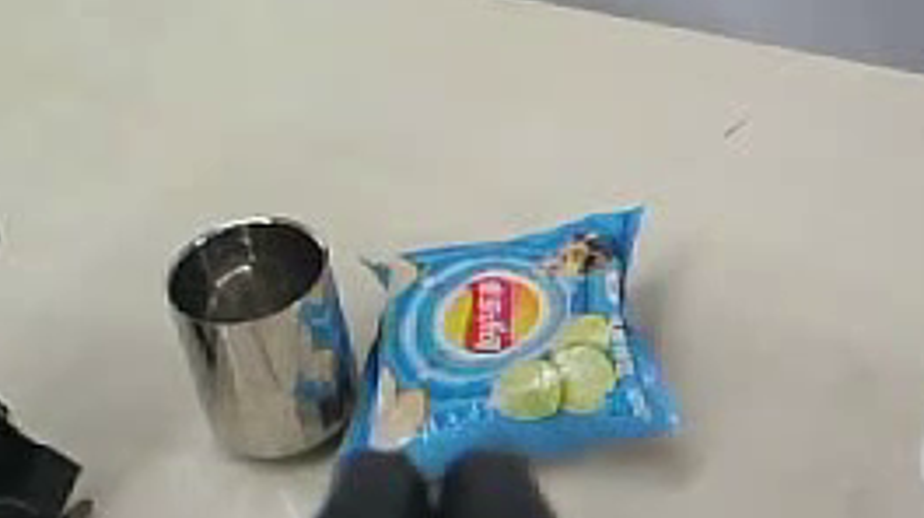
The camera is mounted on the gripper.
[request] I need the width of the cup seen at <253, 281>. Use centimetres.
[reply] 6.1
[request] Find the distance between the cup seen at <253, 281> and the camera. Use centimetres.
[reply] 70.9
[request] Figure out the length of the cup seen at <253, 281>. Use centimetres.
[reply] 9.6
